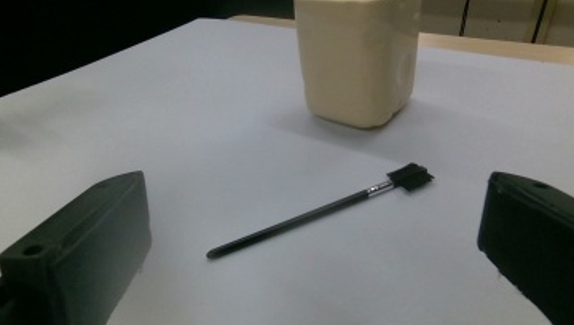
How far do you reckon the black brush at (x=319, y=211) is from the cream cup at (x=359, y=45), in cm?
12.4 cm
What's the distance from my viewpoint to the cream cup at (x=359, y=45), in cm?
25.4 cm
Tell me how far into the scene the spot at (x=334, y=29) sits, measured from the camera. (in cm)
25.8 cm
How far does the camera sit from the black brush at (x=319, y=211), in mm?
235 mm
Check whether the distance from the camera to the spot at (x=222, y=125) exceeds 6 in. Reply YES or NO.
YES
